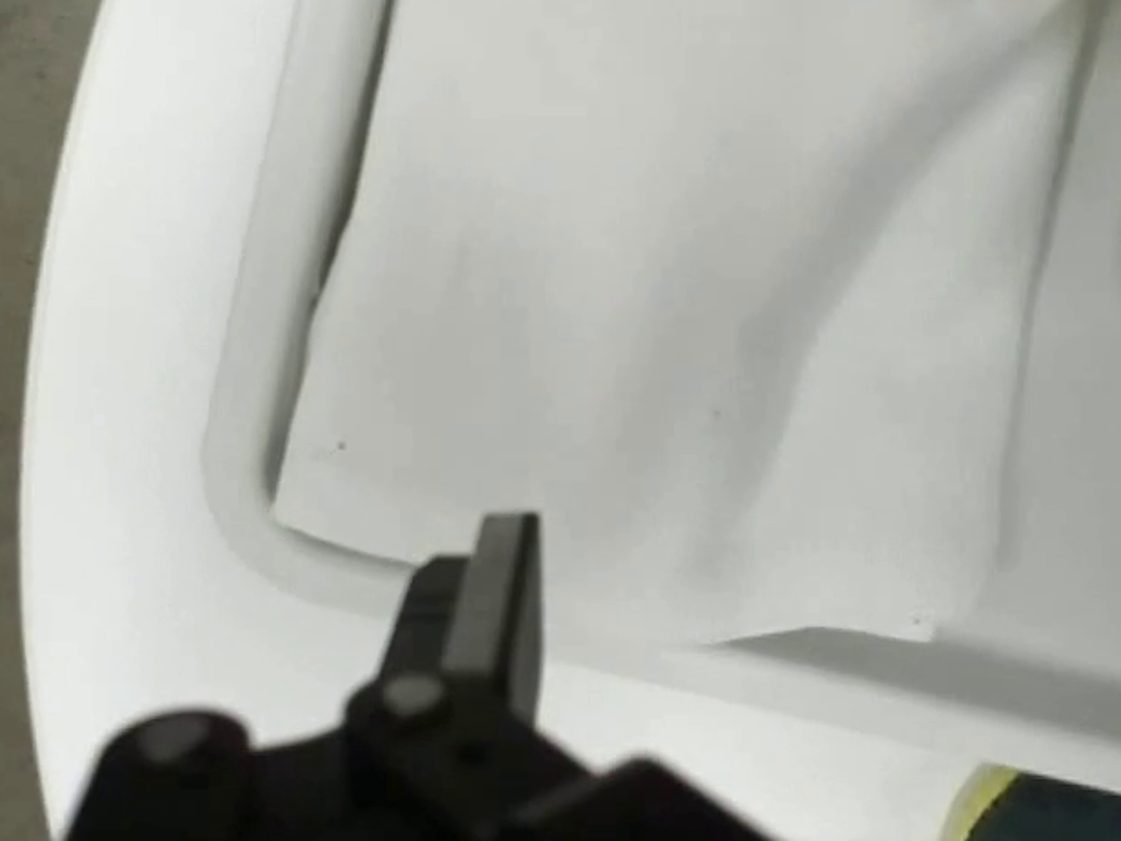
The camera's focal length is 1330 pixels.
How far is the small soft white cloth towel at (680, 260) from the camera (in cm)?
27.2
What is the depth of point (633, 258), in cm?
26.0
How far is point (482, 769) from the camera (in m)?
0.105
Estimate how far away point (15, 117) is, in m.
1.023
